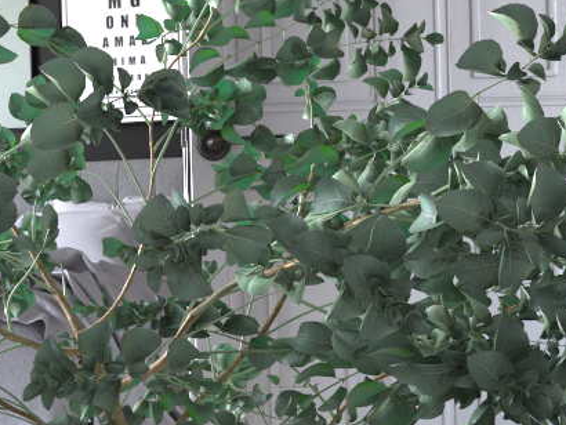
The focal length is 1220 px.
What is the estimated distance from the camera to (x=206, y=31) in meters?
1.11

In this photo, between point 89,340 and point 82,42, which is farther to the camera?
point 82,42

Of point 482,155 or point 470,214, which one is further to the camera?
point 482,155

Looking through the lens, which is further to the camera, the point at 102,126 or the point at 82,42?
the point at 82,42

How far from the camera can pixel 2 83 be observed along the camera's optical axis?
7.48m

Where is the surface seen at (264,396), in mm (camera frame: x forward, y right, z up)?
(1195, -18, -181)

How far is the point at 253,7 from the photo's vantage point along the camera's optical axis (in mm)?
1134

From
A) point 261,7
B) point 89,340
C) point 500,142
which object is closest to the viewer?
point 89,340

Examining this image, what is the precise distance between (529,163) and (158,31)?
52 cm

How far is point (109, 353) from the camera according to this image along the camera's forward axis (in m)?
0.80

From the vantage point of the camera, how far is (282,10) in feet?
3.85

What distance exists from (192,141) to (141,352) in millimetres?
2063

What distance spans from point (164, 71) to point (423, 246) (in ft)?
0.66

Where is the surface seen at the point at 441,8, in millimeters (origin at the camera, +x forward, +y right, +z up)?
(2915, 365, 472)

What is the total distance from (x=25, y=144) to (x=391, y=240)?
246 mm

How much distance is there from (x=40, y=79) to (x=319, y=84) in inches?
67.2

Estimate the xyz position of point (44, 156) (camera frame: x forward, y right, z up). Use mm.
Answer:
(741, -145, 34)

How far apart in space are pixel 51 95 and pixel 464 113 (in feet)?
0.84

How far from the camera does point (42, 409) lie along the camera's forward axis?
14.3 feet

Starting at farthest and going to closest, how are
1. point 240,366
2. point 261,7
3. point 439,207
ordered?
point 240,366
point 261,7
point 439,207

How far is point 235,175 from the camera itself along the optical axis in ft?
3.69

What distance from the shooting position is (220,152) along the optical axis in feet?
9.29

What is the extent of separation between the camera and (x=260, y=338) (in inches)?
43.5
